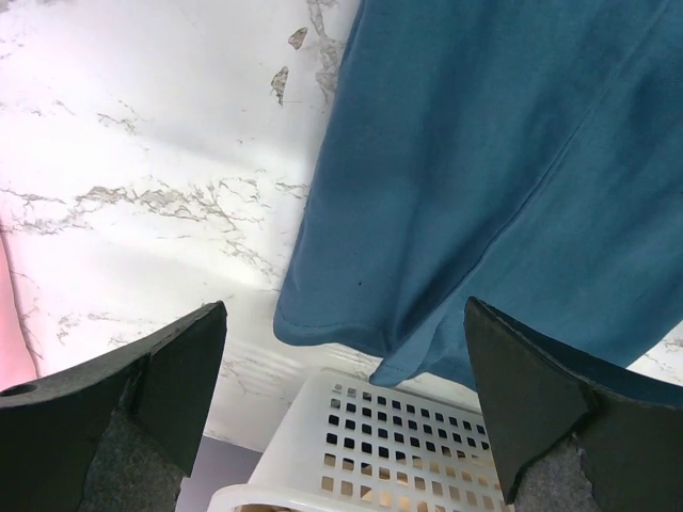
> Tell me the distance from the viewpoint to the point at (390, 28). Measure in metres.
Approximately 0.148 meters.
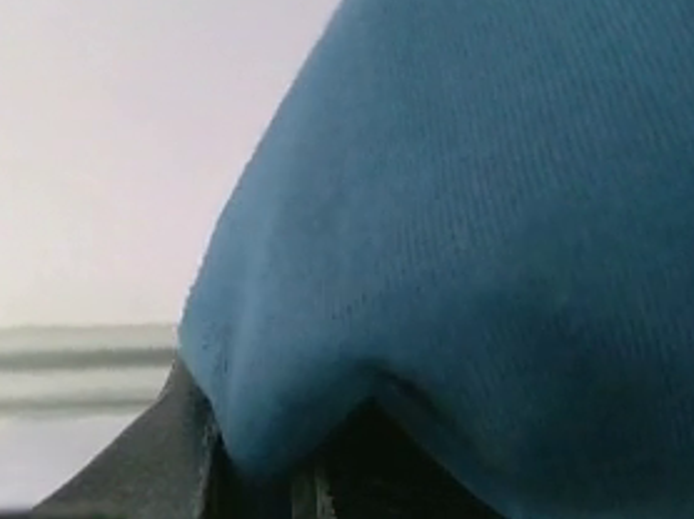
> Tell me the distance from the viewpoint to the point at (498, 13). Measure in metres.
Approximately 0.089 meters.
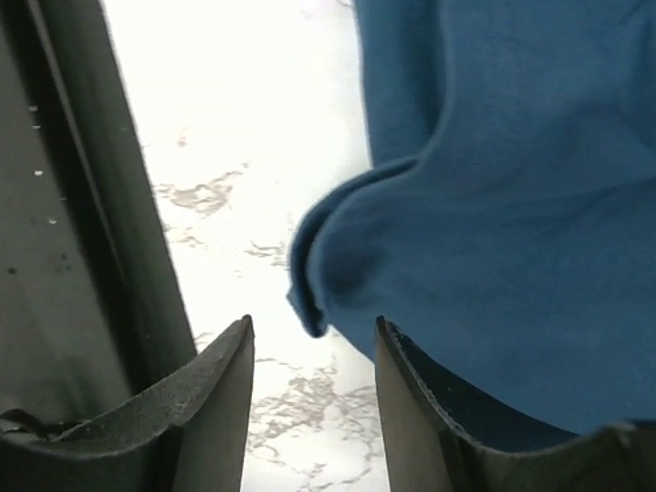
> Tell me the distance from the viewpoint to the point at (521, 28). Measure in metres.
Approximately 0.135 meters.
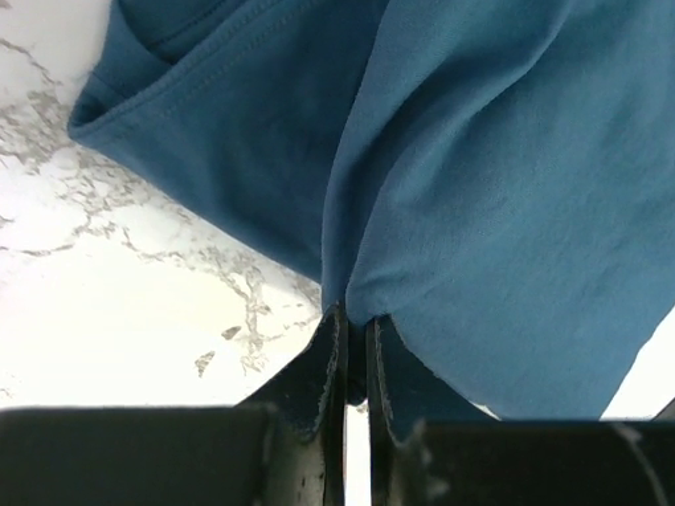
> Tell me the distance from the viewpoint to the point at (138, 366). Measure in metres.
Approximately 0.235 meters.
